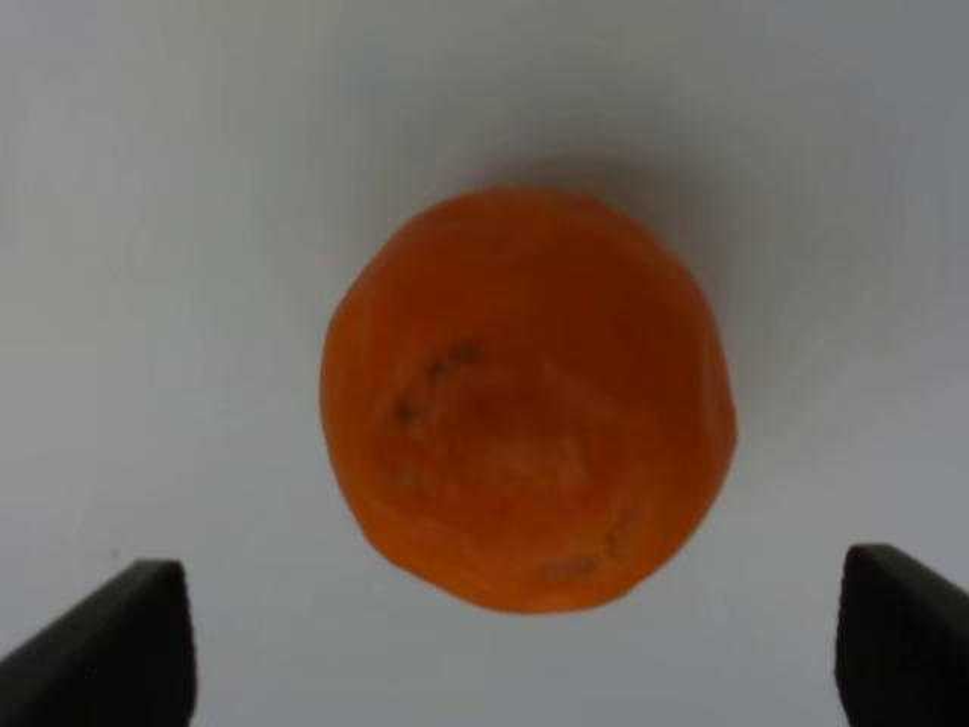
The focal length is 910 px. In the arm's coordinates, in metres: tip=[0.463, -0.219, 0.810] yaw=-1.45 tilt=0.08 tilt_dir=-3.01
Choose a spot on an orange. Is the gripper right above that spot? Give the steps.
Orange: pixel (526, 397)
Where the gripper would land: (511, 505)
Offset right in the image ≈ 0.002 m
Offset up in the image ≈ 0.016 m
Image right, in the arm's axes = (cos(yaw), sin(yaw)) = (cos(-1.45), sin(-1.45)) = (0.121, -0.993)
Image up, in the arm's axes = (-sin(yaw), cos(yaw)) = (0.993, 0.121)
Move = offset right · image right + offset up · image up = 0.002 · (0.121, -0.993) + 0.016 · (0.993, 0.121) = (0.016, 0.000) m
New position = tip + move = (0.463, -0.219) + (0.016, 0.000) = (0.479, -0.219) m
Distance to move = √(0.016² + 0.000²) = 0.016 m
Lined up (within 0.02 m)? 0.016 < 0.02, so yes
